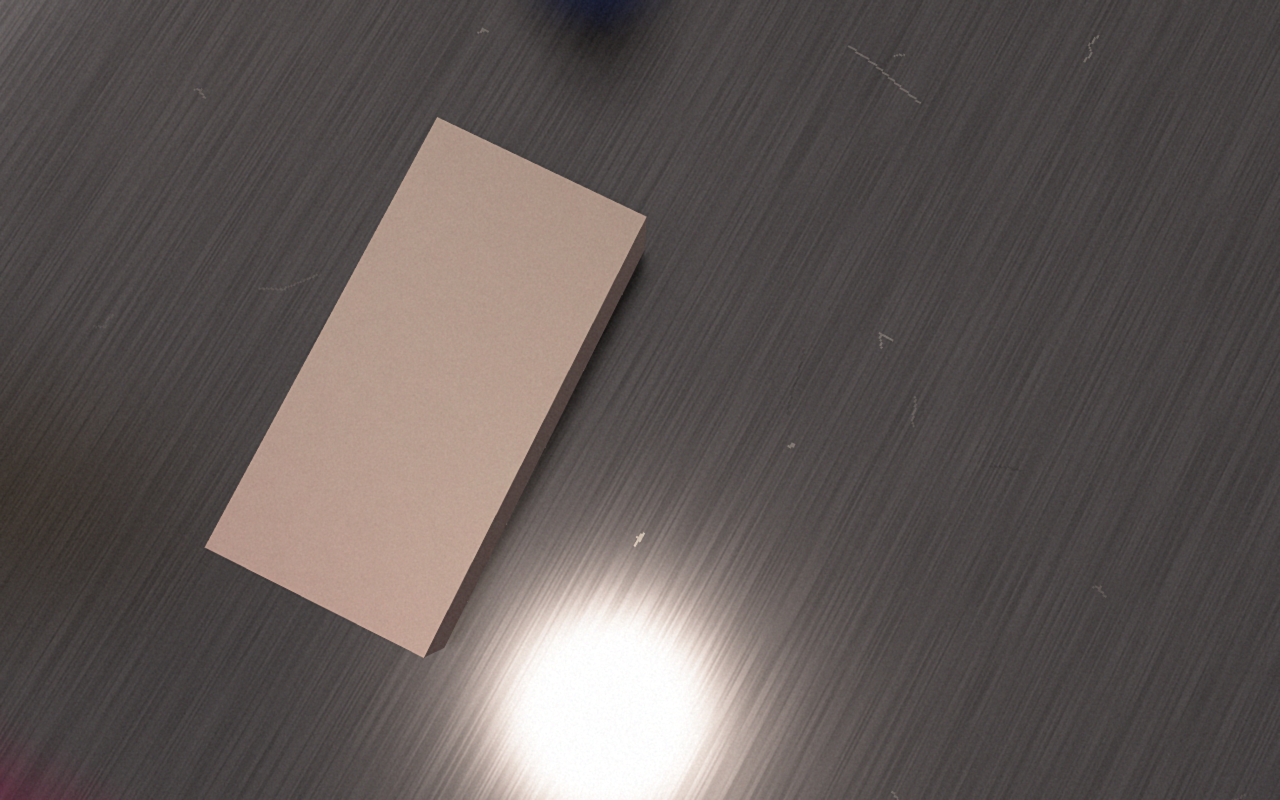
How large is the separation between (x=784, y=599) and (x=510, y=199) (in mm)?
107

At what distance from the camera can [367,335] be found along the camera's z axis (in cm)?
23.6

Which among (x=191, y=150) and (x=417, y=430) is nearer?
(x=417, y=430)

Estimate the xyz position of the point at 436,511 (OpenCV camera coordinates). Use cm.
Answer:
(-4.2, 2.3, 23.1)

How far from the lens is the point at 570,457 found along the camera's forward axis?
0.258 m

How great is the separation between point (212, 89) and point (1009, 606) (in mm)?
222

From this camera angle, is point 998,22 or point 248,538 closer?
point 248,538

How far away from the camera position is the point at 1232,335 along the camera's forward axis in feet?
0.865

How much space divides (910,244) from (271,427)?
0.150 m

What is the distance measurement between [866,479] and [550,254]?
88 millimetres

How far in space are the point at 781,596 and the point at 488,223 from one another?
10.5cm

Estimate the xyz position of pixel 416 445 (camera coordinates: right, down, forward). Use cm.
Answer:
(-4.6, 0.9, 23.2)

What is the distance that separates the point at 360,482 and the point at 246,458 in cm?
4.2

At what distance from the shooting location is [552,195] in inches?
9.46

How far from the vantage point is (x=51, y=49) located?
10.65 inches

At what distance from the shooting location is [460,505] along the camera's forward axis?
0.757 feet

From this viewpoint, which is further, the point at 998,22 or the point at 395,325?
the point at 998,22

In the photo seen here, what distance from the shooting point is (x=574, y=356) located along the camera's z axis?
0.235 m

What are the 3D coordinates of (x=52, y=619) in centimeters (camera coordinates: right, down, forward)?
(-13.1, 4.9, 25.2)

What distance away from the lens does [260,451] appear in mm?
232

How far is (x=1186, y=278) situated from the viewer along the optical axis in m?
0.265
